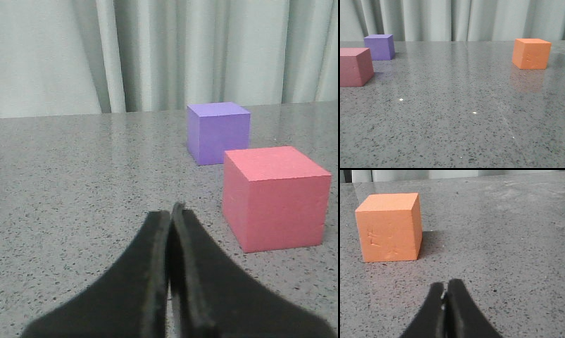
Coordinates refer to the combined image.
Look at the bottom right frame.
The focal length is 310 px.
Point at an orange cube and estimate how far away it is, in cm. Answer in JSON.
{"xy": [388, 228], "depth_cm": 33.1}
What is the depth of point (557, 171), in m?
0.677
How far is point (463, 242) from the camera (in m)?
0.381
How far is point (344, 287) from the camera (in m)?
0.304
